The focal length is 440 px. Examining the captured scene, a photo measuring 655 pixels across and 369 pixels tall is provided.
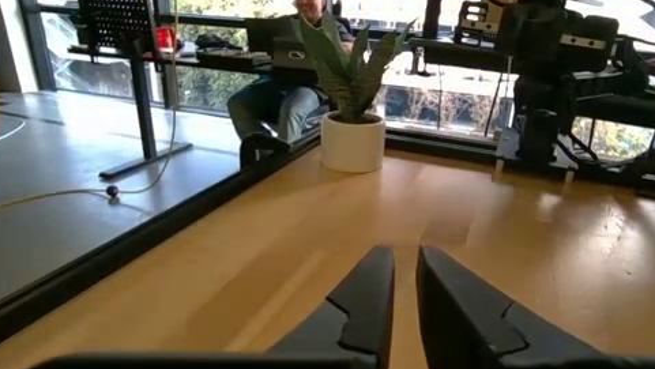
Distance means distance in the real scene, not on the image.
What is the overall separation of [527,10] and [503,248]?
289 mm

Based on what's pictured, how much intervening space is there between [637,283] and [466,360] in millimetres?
449

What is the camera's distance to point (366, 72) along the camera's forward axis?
2.035 ft

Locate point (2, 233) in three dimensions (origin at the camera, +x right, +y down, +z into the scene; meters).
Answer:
(-1.538, 0.234, 2.205)

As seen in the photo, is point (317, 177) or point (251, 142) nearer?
point (317, 177)

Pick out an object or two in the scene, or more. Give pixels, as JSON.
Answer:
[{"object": "person", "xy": [294, 25]}]

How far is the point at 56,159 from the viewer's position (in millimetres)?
3064

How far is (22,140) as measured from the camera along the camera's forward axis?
3.389m

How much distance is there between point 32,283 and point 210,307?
0.141m

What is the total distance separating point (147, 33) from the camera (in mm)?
2264

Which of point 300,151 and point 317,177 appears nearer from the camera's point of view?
point 317,177

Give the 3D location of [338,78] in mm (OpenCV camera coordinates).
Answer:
(17, -152, 635)

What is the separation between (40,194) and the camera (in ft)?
8.465

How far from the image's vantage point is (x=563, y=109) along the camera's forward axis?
0.649 metres

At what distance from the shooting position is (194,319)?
359 millimetres

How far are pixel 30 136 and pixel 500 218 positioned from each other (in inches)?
151.81

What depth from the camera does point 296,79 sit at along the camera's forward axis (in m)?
2.130

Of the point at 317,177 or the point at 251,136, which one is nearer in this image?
the point at 317,177
